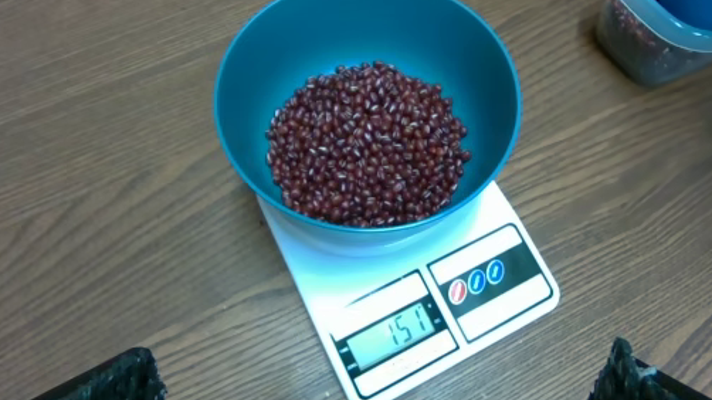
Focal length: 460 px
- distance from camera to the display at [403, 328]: 28.3 cm.
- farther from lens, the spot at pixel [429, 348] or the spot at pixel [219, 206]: The spot at pixel [219, 206].
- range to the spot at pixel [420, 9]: 29.2 cm.
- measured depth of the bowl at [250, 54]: 27.9 cm.
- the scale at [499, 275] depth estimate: 29.4 cm.
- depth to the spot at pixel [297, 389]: 28.6 cm.
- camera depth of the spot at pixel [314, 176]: 28.4 cm.
